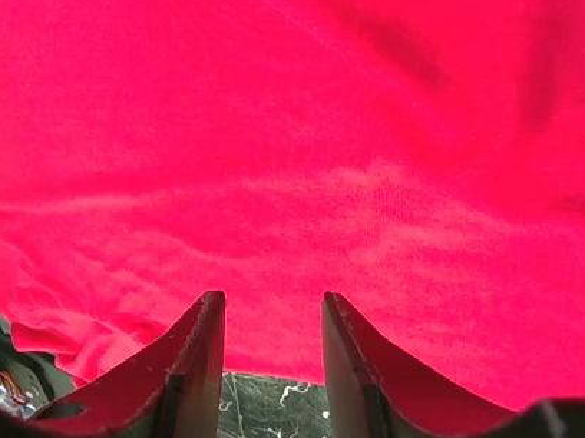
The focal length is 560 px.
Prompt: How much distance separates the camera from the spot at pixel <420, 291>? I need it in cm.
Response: 23.1 centimetres.

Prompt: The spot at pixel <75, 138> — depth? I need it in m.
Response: 0.297 metres.

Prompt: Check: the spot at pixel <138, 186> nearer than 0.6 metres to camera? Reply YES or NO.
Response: YES.

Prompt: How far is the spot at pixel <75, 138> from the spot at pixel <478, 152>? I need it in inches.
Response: 8.3 inches.

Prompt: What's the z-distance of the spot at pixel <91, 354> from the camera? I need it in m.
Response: 0.437 metres.

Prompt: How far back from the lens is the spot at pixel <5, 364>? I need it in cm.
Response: 55.4 centimetres.

